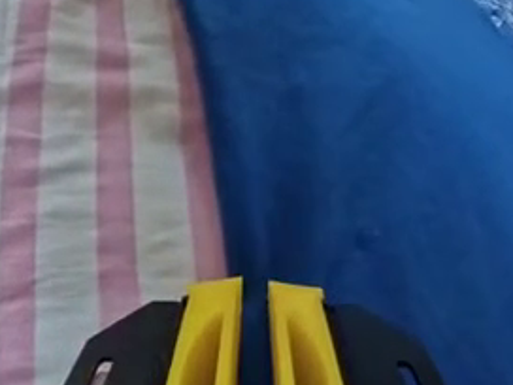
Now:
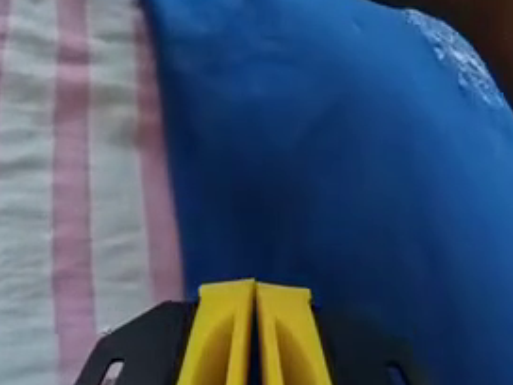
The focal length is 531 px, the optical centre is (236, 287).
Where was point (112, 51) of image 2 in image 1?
[151, 54]
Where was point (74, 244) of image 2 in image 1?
[119, 242]
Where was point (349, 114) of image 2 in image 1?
[400, 93]
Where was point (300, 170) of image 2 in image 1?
[348, 154]
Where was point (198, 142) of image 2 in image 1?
[241, 134]
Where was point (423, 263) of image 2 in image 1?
[485, 242]
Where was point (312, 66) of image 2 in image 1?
[357, 49]
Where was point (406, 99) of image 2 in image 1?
[462, 73]
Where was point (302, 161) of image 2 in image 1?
[350, 145]
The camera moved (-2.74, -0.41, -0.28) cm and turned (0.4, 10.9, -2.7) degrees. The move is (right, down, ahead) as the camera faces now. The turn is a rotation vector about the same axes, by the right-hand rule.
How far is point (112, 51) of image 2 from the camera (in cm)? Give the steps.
Match in image 1: (151, 54)
Lens distortion: too large to triangulate
Estimated depth ≈ 29.4 cm
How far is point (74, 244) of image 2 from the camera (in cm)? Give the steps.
Match in image 1: (119, 242)
Lens distortion: small
Without the rotation = (119, 242) rotated by (-0.4, -10.9, 2.7) degrees = (10, 235)
Shift in x = 10 − 74 = -64 px
Pixels from centre = 10 − 236 = -226 px
Depth = (focal length × move right − pixels from centre × move ahead) ÷ shift = (531 × (-2.74) − (-226) × (-0.28)) ÷ (-64) = (-1454.94 − 63.28) ÷ (-64) = -1518.22 ÷ (-64) = 23.7 cm
